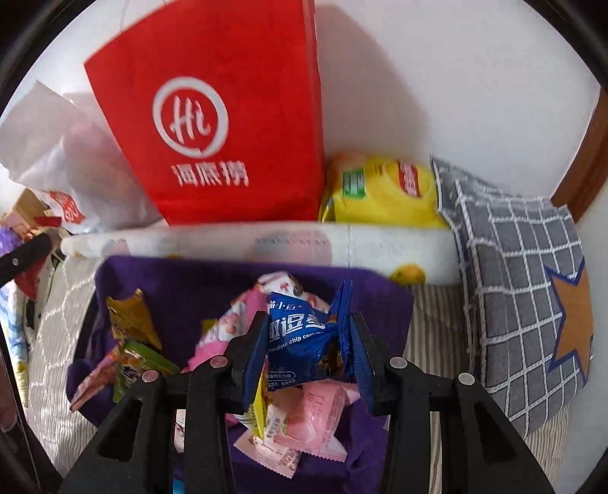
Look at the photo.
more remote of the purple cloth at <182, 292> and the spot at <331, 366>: The purple cloth at <182, 292>
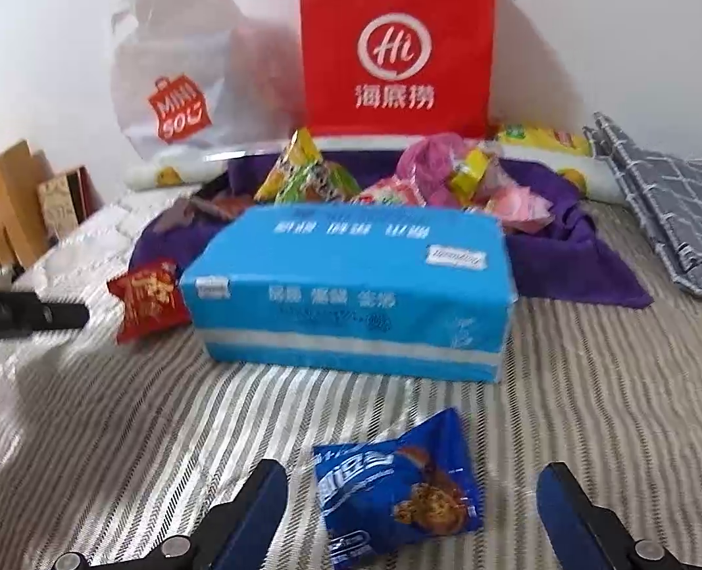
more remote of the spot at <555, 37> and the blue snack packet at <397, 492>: The spot at <555, 37>
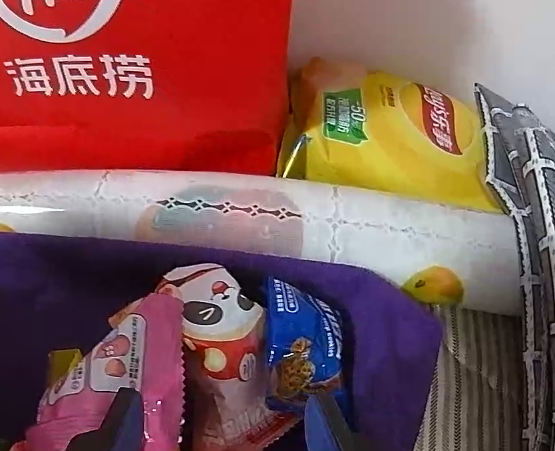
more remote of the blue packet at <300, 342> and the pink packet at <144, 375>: The blue packet
